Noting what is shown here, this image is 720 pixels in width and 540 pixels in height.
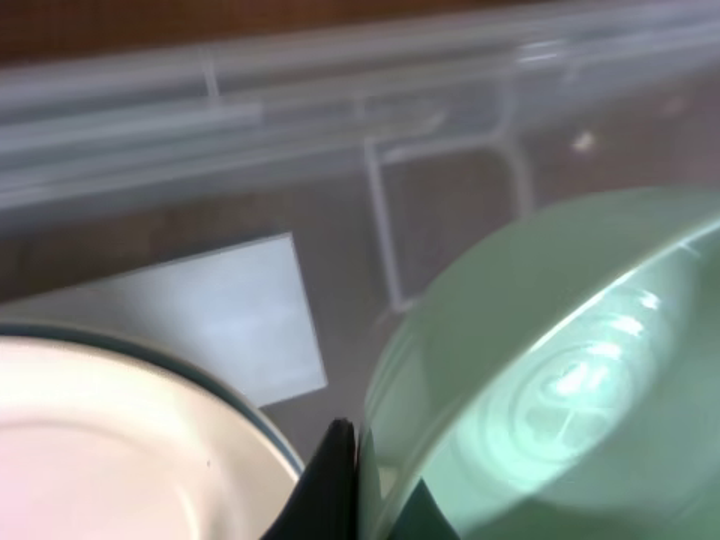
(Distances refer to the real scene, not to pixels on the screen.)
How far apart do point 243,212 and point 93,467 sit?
114mm

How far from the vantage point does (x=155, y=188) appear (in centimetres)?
19.9

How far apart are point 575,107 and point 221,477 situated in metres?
0.239

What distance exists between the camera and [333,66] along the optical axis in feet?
0.697

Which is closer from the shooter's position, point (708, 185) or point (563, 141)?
point (563, 141)

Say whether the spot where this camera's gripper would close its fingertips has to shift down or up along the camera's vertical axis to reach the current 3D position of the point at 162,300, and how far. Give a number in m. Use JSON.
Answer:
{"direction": "up", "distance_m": 0.021}

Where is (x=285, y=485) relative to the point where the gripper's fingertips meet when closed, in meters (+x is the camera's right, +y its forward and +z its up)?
(-0.025, 0.069, -0.039)

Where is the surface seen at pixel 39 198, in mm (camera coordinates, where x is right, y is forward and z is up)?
(-124, 189, 28)

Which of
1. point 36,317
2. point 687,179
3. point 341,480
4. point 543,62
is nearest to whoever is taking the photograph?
point 341,480

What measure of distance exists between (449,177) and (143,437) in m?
0.171

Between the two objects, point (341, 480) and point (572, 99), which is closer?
point (341, 480)

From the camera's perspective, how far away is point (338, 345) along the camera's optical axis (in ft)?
0.749

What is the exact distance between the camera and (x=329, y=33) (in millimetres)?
210

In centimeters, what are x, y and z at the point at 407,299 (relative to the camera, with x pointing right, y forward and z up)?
(2.3, 23.5, -1.4)

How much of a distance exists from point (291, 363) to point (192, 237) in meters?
0.071

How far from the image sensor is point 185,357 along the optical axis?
0.210 metres

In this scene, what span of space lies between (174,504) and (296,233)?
0.398 ft

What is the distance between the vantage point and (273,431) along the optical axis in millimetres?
160

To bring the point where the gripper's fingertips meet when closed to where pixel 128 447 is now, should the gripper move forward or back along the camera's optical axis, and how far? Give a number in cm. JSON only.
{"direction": "forward", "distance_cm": 8.9}

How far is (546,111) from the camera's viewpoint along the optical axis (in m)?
0.243

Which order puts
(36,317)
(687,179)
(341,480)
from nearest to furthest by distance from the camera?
1. (341,480)
2. (36,317)
3. (687,179)

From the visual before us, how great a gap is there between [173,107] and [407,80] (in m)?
0.102

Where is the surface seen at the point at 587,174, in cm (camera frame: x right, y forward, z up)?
(11.9, 25.3, 5.0)

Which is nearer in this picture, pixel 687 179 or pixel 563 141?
pixel 563 141

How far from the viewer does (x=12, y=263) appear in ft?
0.620

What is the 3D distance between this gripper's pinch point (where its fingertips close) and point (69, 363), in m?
0.098

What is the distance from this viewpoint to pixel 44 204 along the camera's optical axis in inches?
7.45
